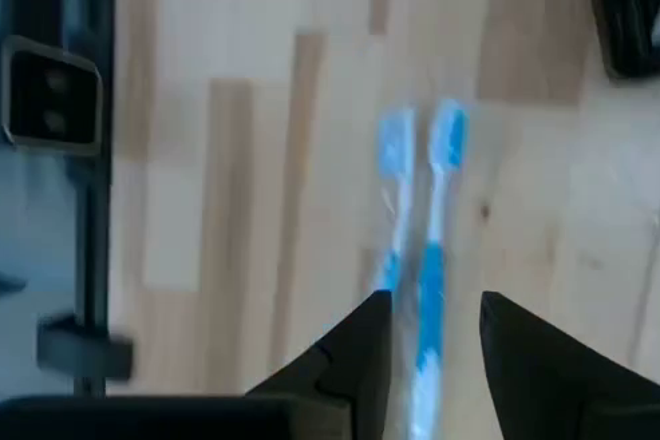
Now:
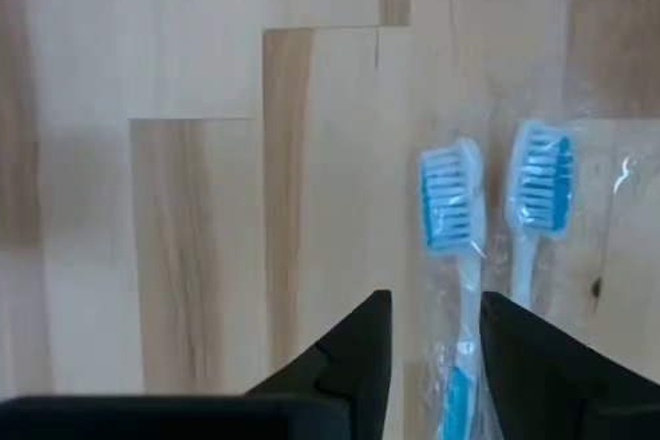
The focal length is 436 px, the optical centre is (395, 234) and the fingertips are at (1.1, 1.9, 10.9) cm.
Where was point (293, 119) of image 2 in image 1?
[309, 89]
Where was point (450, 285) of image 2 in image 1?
[393, 201]
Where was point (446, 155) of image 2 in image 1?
[395, 120]
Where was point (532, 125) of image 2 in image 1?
[446, 103]
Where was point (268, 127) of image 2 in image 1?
[293, 92]
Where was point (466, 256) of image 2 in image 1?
[403, 183]
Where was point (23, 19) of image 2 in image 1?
[155, 11]
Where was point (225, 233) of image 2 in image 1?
[260, 158]
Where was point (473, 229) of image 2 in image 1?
[406, 167]
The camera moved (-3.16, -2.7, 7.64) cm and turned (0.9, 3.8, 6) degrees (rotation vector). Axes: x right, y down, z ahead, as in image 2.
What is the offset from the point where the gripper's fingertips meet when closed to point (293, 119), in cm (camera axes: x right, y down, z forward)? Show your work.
In image 1: (309, 89)
Lens distortion: small
With the camera's turn undone = (309, 89) rotated by (-0.9, -3.8, -6) degrees = (264, 106)
Parallax in x = 264 - 293 = -29 px
Pixels from centre = 264 - 395 = -131 px
Depth = (focal length × move right - pixels from centre × move ahead) / parallax = (436 × (-3.16) - (-131) × 7.64) / (-29) = (-1377.76 - (-1000.84)) / (-29) = -376.92 / (-29) = 13.0 cm
Right of the camera = (x - centre x) × depth / focal length = (293 - 395) × 13.0 / 436 = -3.0 cm
Down from the camera = (y - centre y) × depth / focal length = (119 - 234) × 13.0 / 436 = -3.4 cm
From the fingertips = (right, down, depth) - fingertips = (-3.0, -3.4, 13.0) - (1.1, 1.9, 10.9) = (-4.1, -5.3, 2.1) cm
Between the fingers? no
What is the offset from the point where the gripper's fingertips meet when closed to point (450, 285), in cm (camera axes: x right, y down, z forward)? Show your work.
In image 1: (393, 201)
Lens distortion: small
With the camera's turn undone = (393, 201) rotated by (-0.9, -3.8, -6) degrees = (361, 210)
Parallax in x = 361 - 450 = -89 px
Pixels from centre = 361 - 395 = -34 px
Depth = (focal length × move right - pixels from centre × move ahead) / parallax = (436 × (-3.16) - (-34) × 7.64) / (-89) = (-1377.76 - (-259.76)) / (-89) = -1118 / (-89) = 12.6 cm
Right of the camera = (x - centre x) × depth / focal length = (450 - 395) × 12.6 / 436 = 1.6 cm
Down from the camera = (y - centre y) × depth / focal length = (285 - 234) × 12.6 / 436 = 1.5 cm
From the fingertips = (right, down, depth) - fingertips = (1.6, 1.5, 12.6) - (1.1, 1.9, 10.9) = (0.5, -0.4, 1.7) cm
Between the fingers? no
